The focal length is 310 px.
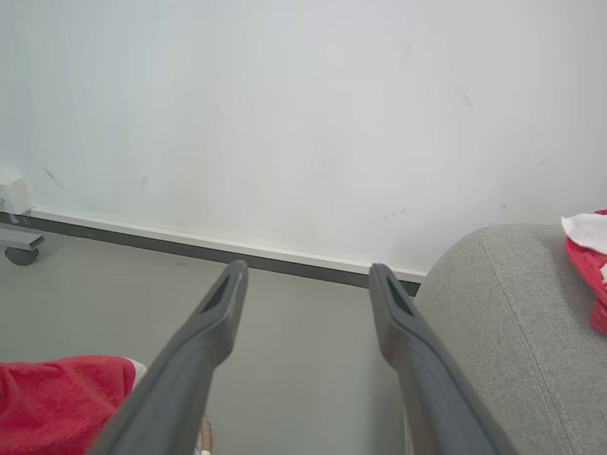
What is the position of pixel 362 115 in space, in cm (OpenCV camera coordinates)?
(10.2, -19.5, 55.0)

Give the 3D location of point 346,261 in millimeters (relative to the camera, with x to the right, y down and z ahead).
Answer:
(99, 78, 709)

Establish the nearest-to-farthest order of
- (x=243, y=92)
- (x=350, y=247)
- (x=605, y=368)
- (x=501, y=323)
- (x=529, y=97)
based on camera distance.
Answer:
(x=605, y=368), (x=501, y=323), (x=529, y=97), (x=243, y=92), (x=350, y=247)

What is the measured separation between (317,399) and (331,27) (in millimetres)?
605

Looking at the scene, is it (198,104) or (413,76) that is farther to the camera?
(198,104)

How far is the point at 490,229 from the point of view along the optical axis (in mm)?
361

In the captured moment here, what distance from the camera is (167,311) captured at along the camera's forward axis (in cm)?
65.0

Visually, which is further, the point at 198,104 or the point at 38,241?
the point at 38,241

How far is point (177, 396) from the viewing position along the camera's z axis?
0.199 feet

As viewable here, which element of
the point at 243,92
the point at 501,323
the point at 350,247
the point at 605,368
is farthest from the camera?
the point at 350,247

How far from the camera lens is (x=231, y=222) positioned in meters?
0.729

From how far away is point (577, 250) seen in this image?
260mm

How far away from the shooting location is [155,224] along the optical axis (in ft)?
2.567

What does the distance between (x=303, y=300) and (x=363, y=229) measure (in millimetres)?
212

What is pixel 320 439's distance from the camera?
1.448 ft

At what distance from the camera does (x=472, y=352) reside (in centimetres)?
25.1

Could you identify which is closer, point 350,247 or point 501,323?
point 501,323

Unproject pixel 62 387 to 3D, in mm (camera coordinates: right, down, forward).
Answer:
(-182, 120, 218)

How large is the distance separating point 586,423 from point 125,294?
779mm

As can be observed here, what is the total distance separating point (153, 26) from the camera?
55.4cm

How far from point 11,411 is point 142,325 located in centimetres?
45.8

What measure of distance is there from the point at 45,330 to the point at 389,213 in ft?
2.403

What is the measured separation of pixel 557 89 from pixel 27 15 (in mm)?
949
